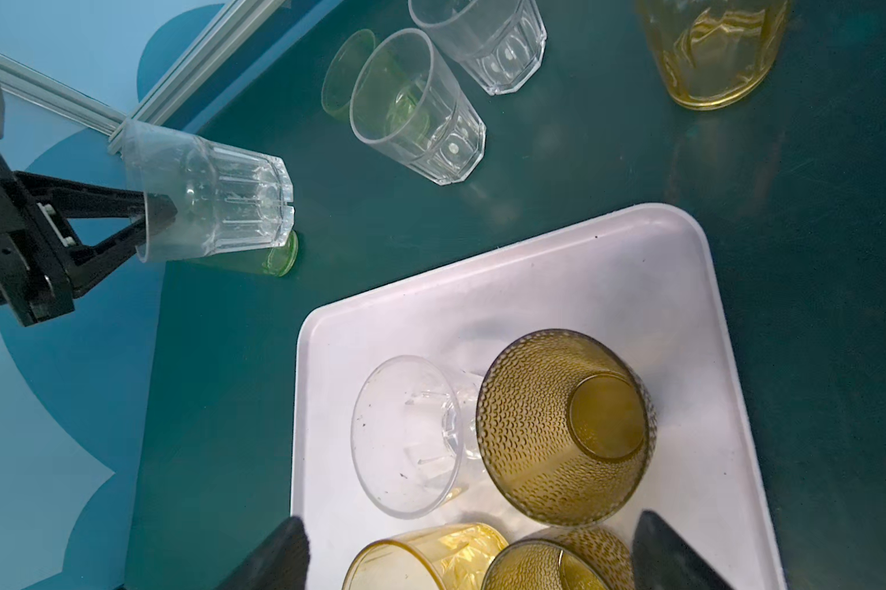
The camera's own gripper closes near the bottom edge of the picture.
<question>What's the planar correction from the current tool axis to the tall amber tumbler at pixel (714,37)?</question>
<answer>Right 0.129 m, then up 0.122 m</answer>
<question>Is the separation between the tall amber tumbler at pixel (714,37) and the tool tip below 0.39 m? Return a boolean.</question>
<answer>True</answer>
